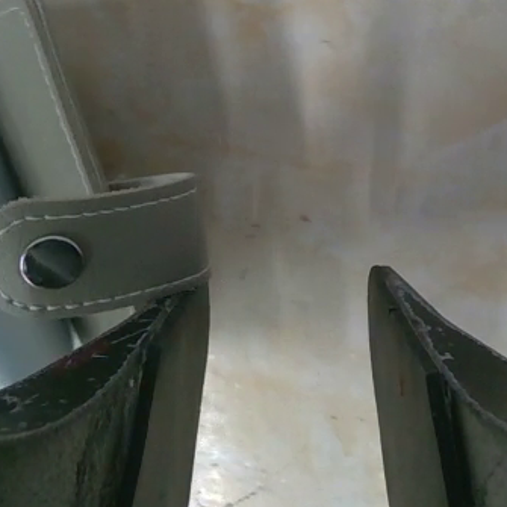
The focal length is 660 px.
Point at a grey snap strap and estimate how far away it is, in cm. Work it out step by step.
Pixel: (115, 244)
Endpoints: (79, 199), (100, 311)
Span in the image = sqrt((100 - 79)^2 + (311 - 199)^2) = 114 px
Real span ≈ 2.0 cm
Depth = focal length * real span / span in the image = 660 * 2.0 / 114 = 11.6 cm
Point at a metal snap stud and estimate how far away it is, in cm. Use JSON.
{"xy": [53, 256], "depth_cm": 10.6}
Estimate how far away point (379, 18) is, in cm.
14.3
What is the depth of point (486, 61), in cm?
13.8
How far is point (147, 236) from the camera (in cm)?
11.6
